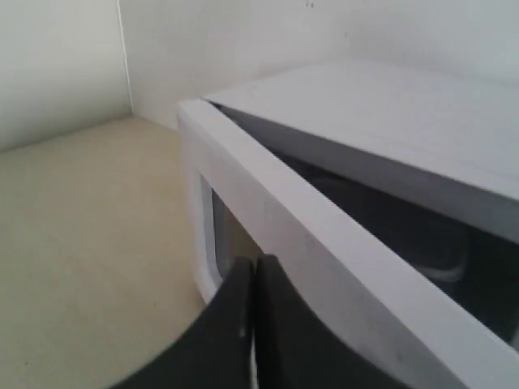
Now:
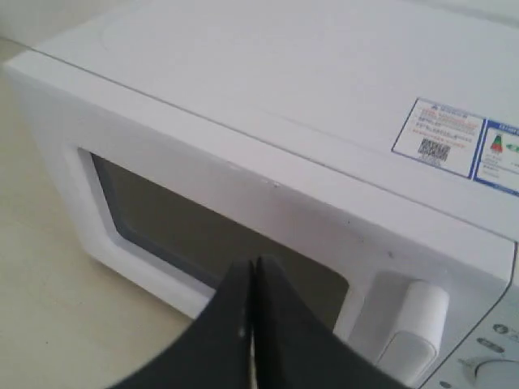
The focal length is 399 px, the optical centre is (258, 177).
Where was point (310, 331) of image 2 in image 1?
on the gripper
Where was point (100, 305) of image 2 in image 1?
hidden
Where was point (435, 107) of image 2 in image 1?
out of view
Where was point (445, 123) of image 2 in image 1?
out of view
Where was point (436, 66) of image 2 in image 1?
out of view
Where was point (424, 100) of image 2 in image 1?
out of view
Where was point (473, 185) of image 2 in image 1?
out of view
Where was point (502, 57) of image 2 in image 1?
out of view
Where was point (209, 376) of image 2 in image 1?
on the gripper
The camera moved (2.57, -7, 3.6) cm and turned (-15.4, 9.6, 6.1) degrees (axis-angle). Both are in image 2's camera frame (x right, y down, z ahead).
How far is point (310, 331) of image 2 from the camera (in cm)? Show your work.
Same point in image 1: it moves with the camera, so can't triangulate
Depth by eye ≈ 7.7 cm
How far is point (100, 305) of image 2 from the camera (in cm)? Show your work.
Same point in image 1: hidden, so can't triangulate
Depth by eye ≈ 44.2 cm
